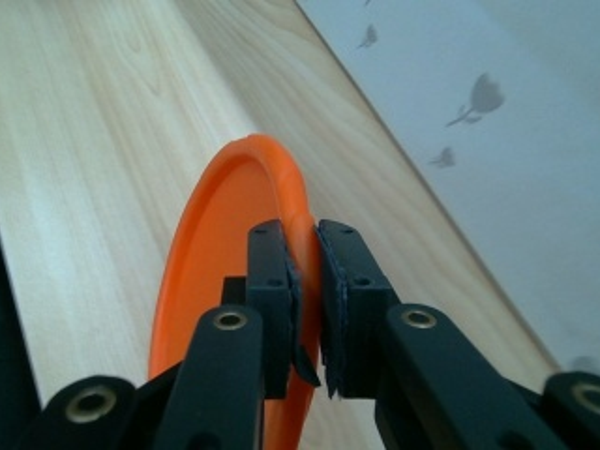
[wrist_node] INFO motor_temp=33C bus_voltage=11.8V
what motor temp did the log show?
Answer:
33 C
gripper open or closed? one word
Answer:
Closed
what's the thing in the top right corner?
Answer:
It's a pale, flat surface with a grey leaf or flower print.
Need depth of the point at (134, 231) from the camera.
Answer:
Approximately 241 mm
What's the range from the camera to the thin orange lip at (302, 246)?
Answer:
Approximately 103 mm
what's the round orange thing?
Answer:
It looks like a shallow orange plastic disc or plate with a raised rim.
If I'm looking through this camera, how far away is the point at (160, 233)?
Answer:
Approximately 242 mm
